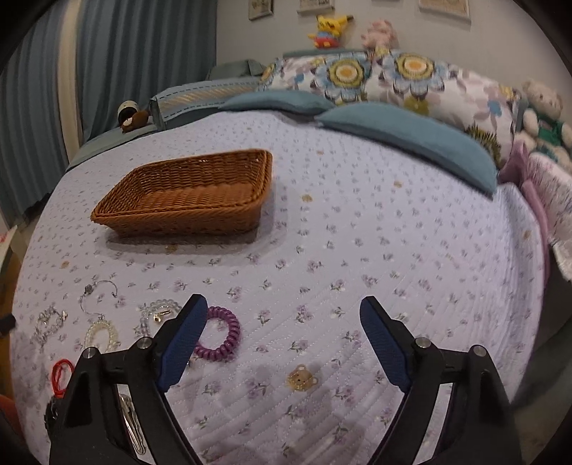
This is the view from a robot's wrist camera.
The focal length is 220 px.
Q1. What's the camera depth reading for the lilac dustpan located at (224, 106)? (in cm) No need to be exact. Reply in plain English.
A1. This image doesn't seem to have a lilac dustpan in it.

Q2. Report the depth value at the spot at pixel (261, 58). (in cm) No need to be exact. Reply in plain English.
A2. The camera is 137 cm from the spot at pixel (261, 58).

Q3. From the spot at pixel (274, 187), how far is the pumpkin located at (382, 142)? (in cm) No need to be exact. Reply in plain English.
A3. I don't see any pumpkin in this image.

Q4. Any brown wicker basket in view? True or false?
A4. True

